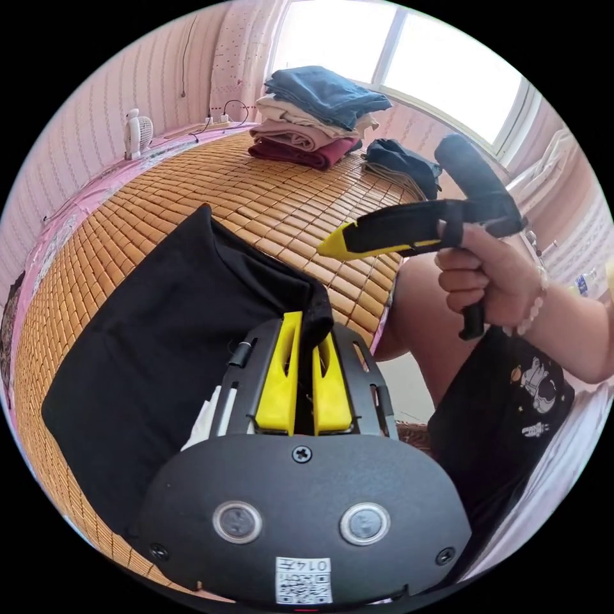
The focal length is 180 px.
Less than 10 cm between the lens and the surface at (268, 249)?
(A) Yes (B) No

B

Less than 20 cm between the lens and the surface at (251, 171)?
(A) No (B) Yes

A

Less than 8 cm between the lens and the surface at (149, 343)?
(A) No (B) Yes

A

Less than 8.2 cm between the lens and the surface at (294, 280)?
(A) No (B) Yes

A

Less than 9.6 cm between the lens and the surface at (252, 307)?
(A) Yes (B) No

B

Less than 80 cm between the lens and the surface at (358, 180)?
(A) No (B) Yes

B

